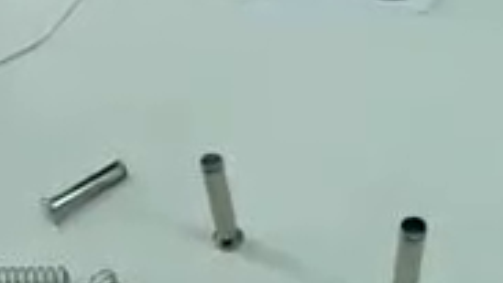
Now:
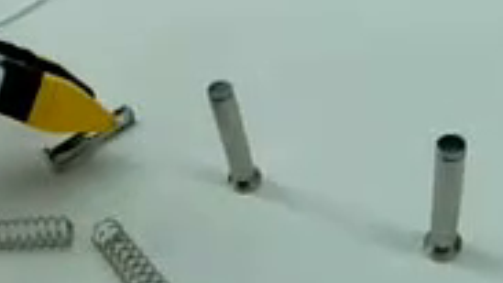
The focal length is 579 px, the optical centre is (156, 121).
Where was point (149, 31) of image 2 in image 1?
[142, 85]
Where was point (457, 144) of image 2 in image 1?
[419, 226]
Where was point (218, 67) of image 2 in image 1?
[209, 130]
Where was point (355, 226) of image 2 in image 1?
out of view
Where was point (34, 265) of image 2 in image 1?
out of view
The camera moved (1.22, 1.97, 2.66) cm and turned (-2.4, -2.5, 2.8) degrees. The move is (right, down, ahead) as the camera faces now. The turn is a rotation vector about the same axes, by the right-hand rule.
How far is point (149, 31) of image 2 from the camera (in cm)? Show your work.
Same point in image 1: (142, 85)
Lens distortion: small
Without the rotation = (142, 85) rotated by (2.4, 2.5, -2.8) degrees = (165, 61)
Shift in y = 61 - 31 = 30 px
Pixels from centre = 61 - 121 = -60 px
Depth = (focal length · move down - pixels from centre · move ahead) / shift = (579 · 1.97 - (-60) · 2.66) / 30 = (1140.63 - (-159.6)) / 30 = 1300.23 / 30 = 43.3 cm
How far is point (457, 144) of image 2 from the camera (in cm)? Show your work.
Same point in image 1: (419, 226)
Lens distortion: too large to triangulate
Estimated depth ≈ 18.1 cm
